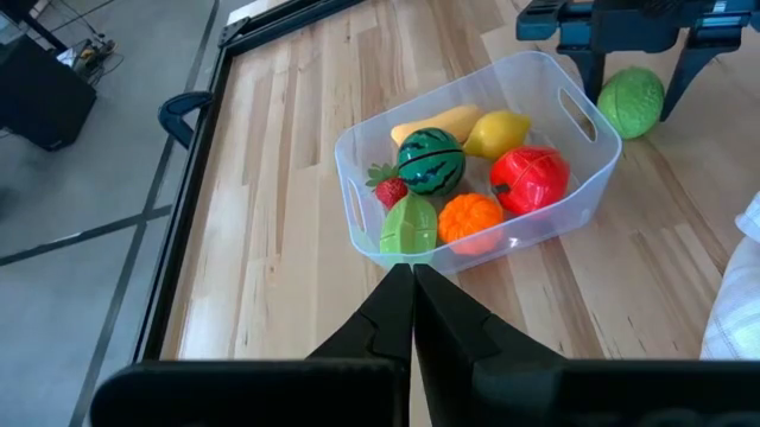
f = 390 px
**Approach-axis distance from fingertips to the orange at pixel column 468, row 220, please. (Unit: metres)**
0.191 metres

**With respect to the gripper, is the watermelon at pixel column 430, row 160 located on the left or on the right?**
Right

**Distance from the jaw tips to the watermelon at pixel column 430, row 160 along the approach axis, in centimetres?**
23.3 centimetres

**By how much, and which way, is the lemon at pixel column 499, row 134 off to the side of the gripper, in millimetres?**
92 millimetres to the right

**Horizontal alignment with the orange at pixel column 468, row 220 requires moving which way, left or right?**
Right

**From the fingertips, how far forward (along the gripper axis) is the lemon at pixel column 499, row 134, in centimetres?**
24.8 centimetres

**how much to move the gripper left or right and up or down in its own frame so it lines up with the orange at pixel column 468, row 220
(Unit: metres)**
0.057 metres to the right / 0.051 metres down

